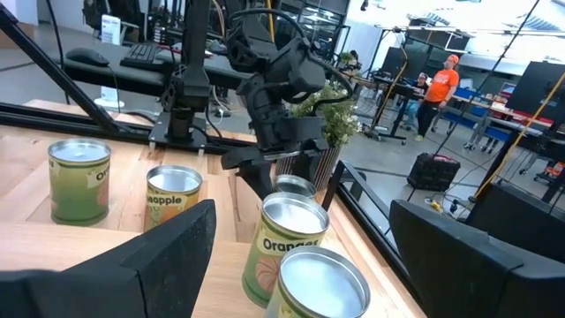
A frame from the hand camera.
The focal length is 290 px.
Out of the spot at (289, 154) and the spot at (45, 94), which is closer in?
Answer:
spot at (289, 154)
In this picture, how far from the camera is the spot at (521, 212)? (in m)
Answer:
2.02
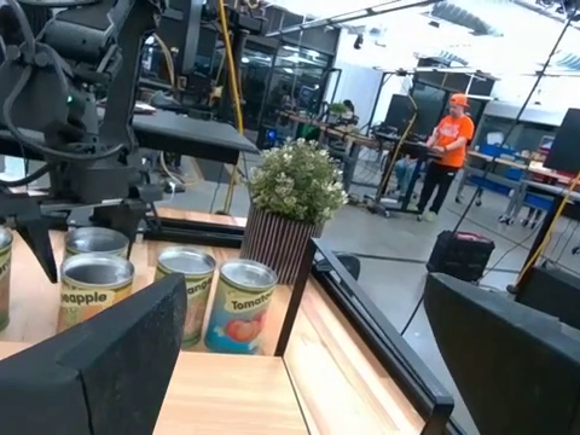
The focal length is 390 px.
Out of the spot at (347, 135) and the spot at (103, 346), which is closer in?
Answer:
spot at (103, 346)
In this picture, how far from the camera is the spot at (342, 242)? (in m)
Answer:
3.42
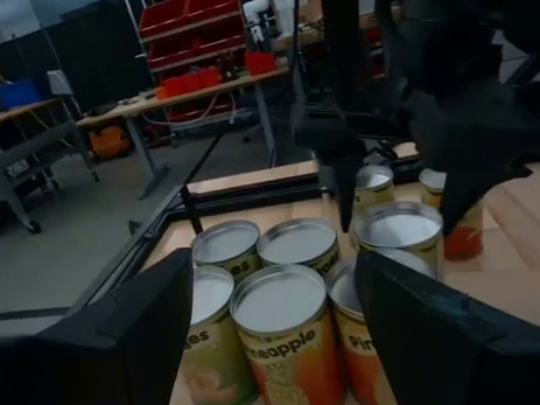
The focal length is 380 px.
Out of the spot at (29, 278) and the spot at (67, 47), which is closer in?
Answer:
spot at (29, 278)
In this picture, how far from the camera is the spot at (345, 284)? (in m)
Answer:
0.26
